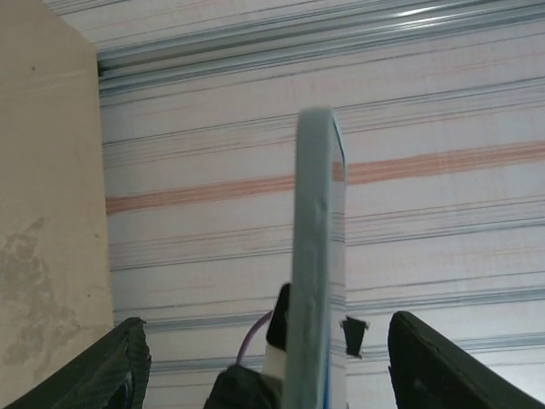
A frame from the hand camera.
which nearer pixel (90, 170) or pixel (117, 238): pixel (90, 170)
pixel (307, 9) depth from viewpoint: 625 mm
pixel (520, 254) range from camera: 623 mm
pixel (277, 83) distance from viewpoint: 687 mm
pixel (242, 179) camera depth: 683 mm
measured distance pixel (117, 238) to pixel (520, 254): 689 mm
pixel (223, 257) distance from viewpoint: 677 mm
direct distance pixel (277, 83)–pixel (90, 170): 351 mm
